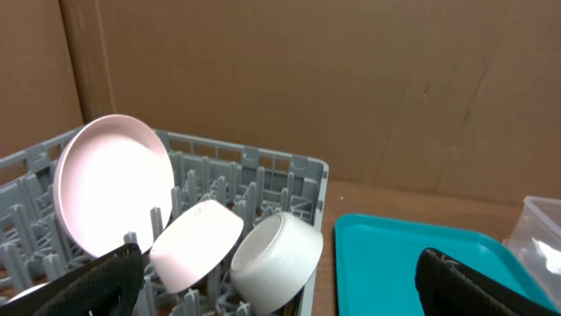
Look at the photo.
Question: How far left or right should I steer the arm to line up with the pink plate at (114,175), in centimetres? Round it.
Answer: left by 22cm

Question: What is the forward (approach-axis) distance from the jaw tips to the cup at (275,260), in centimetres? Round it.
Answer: approx. 14cm

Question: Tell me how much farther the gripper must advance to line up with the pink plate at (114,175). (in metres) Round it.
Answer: approx. 0.25m

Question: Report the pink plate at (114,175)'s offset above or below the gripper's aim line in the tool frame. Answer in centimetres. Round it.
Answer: down by 11cm

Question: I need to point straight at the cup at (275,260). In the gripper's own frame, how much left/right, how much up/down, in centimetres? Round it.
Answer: left by 1cm, down by 14cm

